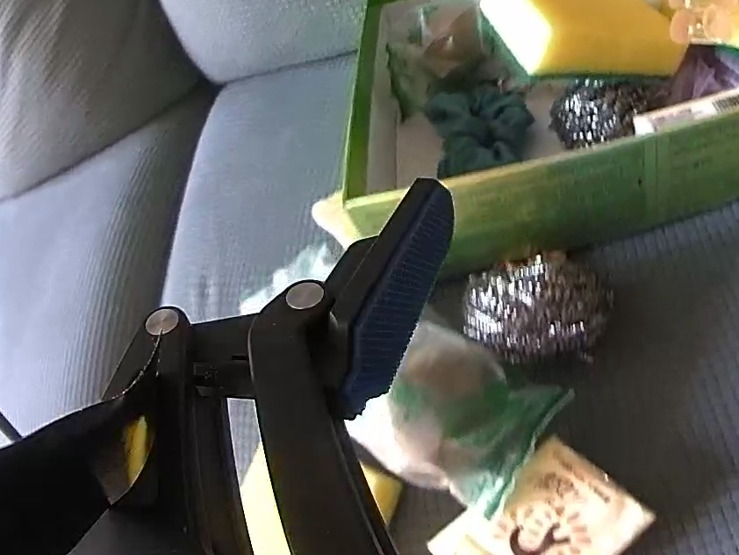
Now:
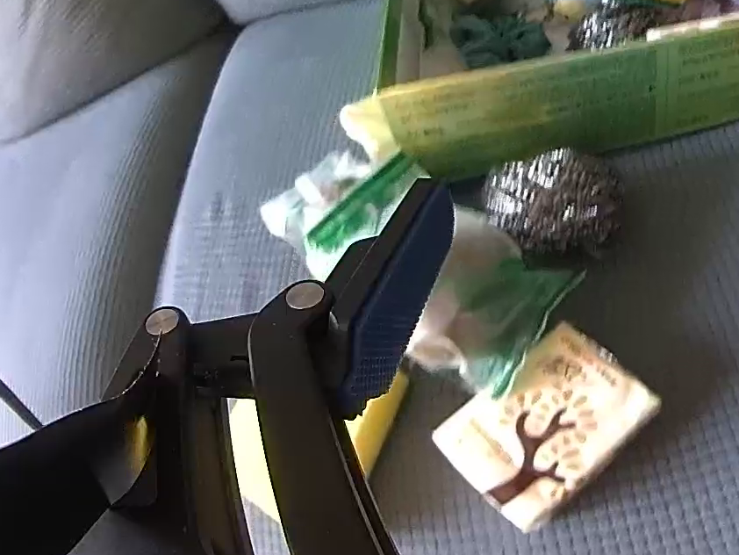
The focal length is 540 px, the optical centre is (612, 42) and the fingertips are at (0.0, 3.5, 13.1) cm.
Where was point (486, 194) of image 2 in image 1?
[466, 309]
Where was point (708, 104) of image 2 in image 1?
[703, 189]
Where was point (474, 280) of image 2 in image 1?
[457, 406]
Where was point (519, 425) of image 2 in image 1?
[513, 540]
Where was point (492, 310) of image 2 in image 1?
[478, 435]
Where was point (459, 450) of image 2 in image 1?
out of view
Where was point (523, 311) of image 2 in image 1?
[510, 432]
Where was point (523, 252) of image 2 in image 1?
[508, 371]
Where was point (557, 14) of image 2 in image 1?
[539, 84]
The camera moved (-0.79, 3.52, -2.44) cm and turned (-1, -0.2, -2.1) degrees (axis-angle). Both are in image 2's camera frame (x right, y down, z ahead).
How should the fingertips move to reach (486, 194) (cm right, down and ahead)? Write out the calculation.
In image 1: (466, 309)
Lens distortion: too large to triangulate
Depth by eye ≈ 21.0 cm
Right of the camera ≈ -5.1 cm
Down from the camera ≈ 6.2 cm
Offset = (right, down, depth) - fingertips = (-5.1, 6.2, 21.0) - (0.0, 3.5, 13.1) = (-5.1, 2.7, 7.9) cm
Between the fingers? no
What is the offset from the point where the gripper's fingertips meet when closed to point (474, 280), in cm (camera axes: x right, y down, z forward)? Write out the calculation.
In image 1: (457, 406)
Lens distortion: too large to triangulate
Depth by eye ≈ 17.2 cm
Right of the camera ≈ -4.9 cm
Down from the camera ≈ 8.3 cm
Offset = (right, down, depth) - fingertips = (-4.9, 8.3, 17.2) - (0.0, 3.5, 13.1) = (-4.9, 4.8, 4.1) cm
Between the fingers? no
